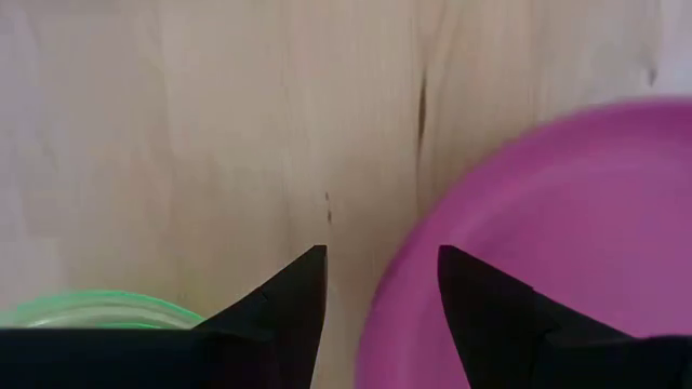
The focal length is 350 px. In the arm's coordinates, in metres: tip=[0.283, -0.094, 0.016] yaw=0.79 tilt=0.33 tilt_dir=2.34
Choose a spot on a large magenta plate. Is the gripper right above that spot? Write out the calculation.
Large magenta plate: at (541, 249)
Going straight down, the gripper lands at: (373, 242)
Offset right in the image ≈ 0.069 m
Offset up in the image ≈ -0.002 m
Image right, in the arm's axes = (cos(yaw), sin(yaw)) = (cos(0.79), sin(0.79)) = (0.704, 0.710)
Image up, in the arm's axes = (-sin(yaw), cos(yaw)) = (-0.710, 0.704)
Move = offset right × image right + offset up × image up = 0.069 × (0.704, 0.710) + (-0.002) × (-0.710, 0.704) = (0.050, 0.048) m
Target = tip + move = (0.283, -0.094) + (0.050, 0.048) = (0.333, -0.046) m
Length of the move = √(0.050² + 0.048²) = 0.069 m
Lined up (within 0.02 m)? 0.069 ≥ 0.02, so no
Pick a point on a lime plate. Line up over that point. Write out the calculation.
Lime plate: at (97, 311)
Going straight down, the gripper lands at: (373, 242)
Offset right in the image ≈ -0.113 m
Offset up in the image ≈ -0.028 m
Image right, in the arm's axes = (cos(yaw), sin(yaw)) = (cos(0.79), sin(0.79)) = (0.704, 0.710)
Image up, in the arm's axes = (-sin(yaw), cos(yaw)) = (-0.710, 0.704)
Move = offset right × image right + offset up × image up = -0.113 × (0.704, 0.710) + (-0.028) × (-0.710, 0.704) = (-0.060, -0.100) m
Target = tip + move = (0.283, -0.094) + (-0.060, -0.100) = (0.223, -0.194) m
Length of the move = √((-0.060)² + (-0.100)²) = 0.117 m
Already lined up (within 0.02 m)? 0.117 ≥ 0.02, so no
